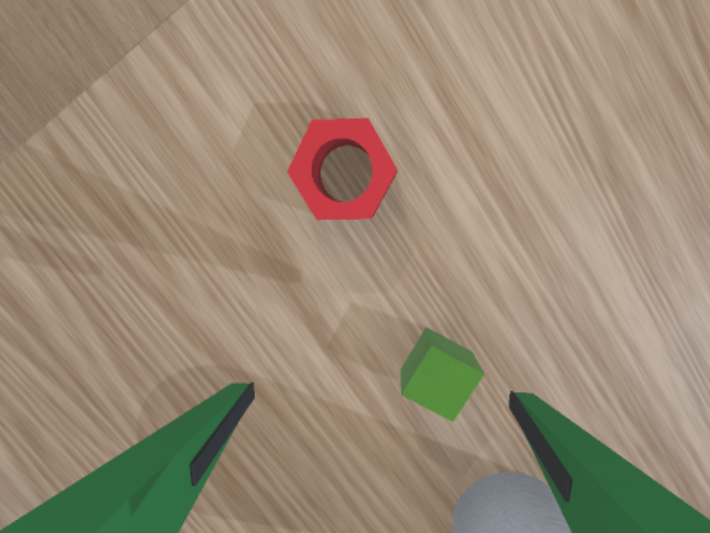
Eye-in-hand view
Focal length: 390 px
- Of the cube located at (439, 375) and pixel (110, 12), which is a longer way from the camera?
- pixel (110, 12)
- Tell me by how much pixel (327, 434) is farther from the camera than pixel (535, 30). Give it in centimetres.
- 3.8 cm
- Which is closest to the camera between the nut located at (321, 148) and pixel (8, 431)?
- the nut located at (321, 148)
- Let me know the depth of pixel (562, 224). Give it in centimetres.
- 17.2 cm
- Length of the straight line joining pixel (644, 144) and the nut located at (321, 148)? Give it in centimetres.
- 13.8 cm
